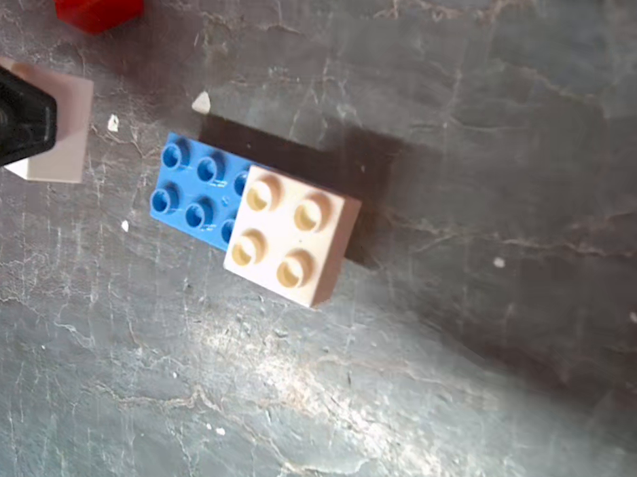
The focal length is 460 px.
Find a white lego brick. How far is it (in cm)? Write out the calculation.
Pixel: (296, 219)
Edge pixels: (272, 291), (306, 183)
Size in pixels = √((306 − 272)² + (291 − 183)²) = 113 px
Physical size ≈ 3.1 cm
Distance = focal length × physical size ÷ size in pixels = 460 × 3.1 ÷ 113 = 12.6 cm
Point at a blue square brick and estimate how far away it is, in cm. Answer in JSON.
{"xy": [196, 197], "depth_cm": 17.0}
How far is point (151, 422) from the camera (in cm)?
21.1
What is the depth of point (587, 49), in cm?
13.3
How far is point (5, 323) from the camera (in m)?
0.250
